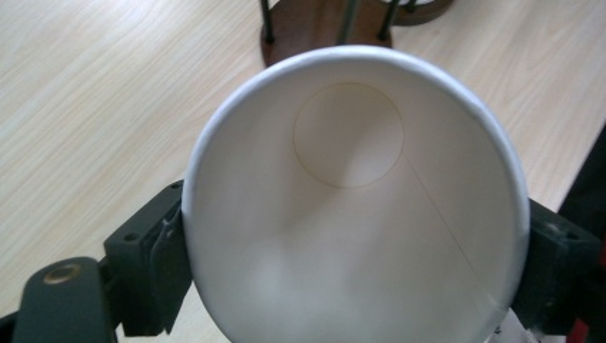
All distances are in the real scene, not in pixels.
Q1. Could you work out the distance between the spot at pixel (432, 45) and the spot at pixel (359, 229)?
A1. 8.4 inches

Q2. checking depth order, the spot at pixel (432, 45) or the spot at pixel (465, 147) nearer the camera?
A2. the spot at pixel (465, 147)

Q3. Tell me how far into the scene the spot at pixel (453, 199) sits, measured from the camera.
A3. 3.4 inches

Q4. Let me know the depth of the spot at pixel (376, 123).
A4. 5.3 inches

Q5. Tell me if the spot at pixel (167, 26) is beyond 4 inches from the camera.
A5. yes

